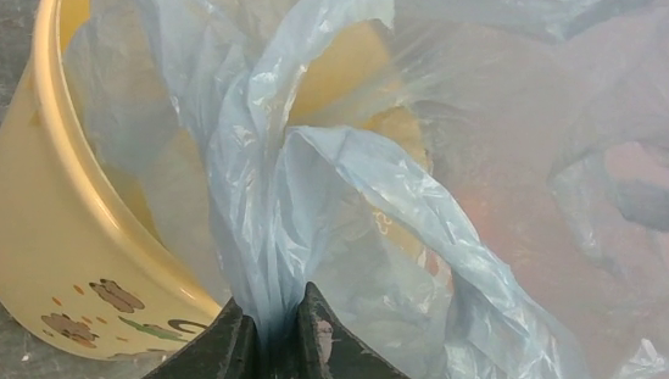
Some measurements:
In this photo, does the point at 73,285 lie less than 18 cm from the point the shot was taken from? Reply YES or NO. NO.
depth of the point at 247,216 About 12.0 cm.
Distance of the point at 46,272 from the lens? I'd say 25.8 cm.
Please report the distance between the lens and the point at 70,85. It's 20.5 cm away.
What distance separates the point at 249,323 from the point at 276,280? About 1.5 cm apart.
